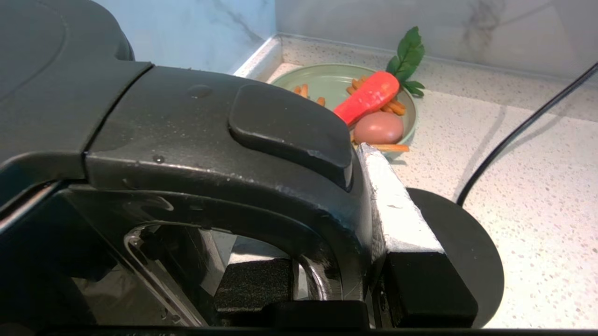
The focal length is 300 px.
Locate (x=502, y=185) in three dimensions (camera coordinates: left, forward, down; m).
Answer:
(-0.220, 0.322, 0.014)

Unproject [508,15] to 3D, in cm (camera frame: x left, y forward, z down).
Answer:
(-25.4, 36.2, -19.0)

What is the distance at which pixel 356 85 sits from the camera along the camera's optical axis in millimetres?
423

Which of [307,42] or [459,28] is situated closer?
[459,28]

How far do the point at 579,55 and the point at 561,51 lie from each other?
0.02 meters

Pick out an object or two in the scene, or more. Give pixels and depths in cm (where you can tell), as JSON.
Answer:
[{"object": "plate", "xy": [327, 70], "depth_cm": 44.6}, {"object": "base disc", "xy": [467, 252], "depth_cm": 25.5}, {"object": "kettle", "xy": [187, 121]}]

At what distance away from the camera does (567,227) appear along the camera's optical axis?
0.29 m

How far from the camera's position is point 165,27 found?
28.8cm

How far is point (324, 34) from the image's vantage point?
0.46 metres

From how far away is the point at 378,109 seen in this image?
0.37m

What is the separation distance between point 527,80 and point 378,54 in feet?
0.65

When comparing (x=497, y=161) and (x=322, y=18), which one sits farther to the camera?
(x=322, y=18)

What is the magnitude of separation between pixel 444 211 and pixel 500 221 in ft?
0.20

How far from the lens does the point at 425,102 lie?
420 millimetres

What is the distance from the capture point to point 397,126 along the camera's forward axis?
33.5 centimetres

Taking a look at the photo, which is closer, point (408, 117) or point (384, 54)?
point (408, 117)

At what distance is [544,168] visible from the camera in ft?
1.10

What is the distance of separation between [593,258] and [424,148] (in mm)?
181
